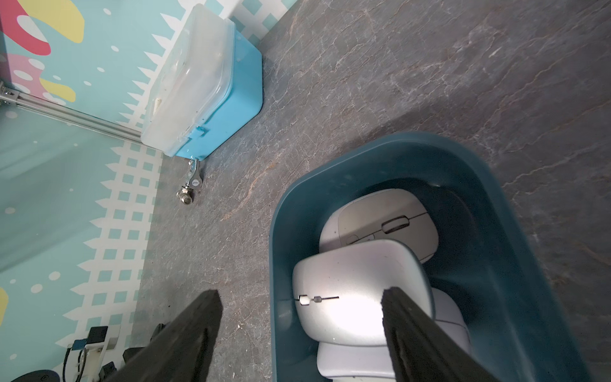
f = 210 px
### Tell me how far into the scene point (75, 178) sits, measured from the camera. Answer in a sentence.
In this image, the depth of point (75, 178) is roughly 665 millimetres.

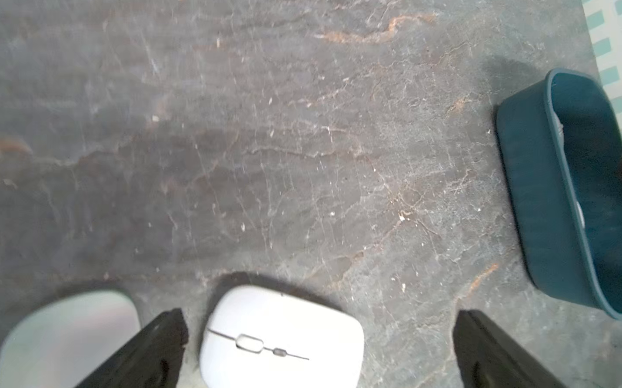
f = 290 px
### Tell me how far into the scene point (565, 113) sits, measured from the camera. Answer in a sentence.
In this image, the depth of point (565, 113) is roughly 386 millimetres.

